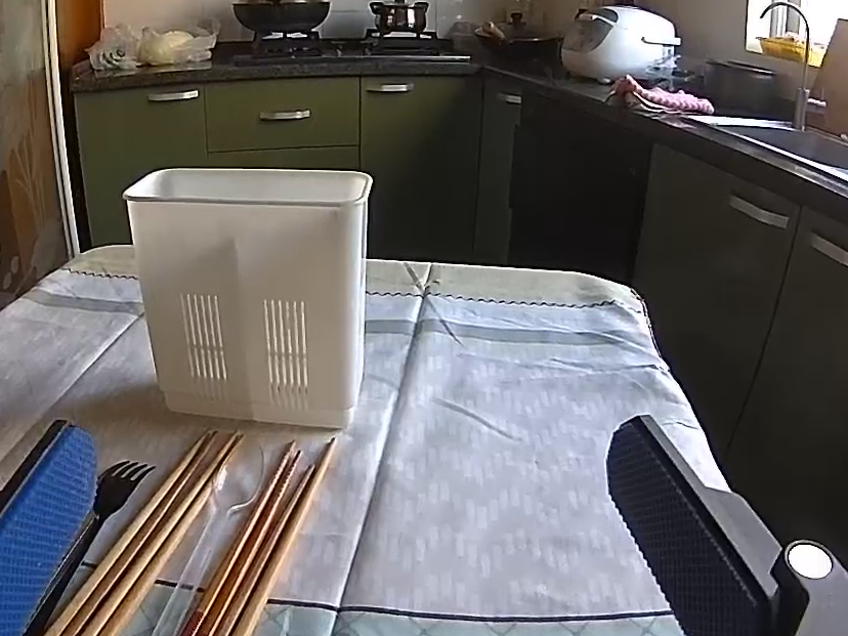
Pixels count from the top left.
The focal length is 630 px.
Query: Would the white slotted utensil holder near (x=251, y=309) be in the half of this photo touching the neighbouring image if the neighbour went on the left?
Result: yes
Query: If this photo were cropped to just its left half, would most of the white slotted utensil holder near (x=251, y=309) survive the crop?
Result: yes
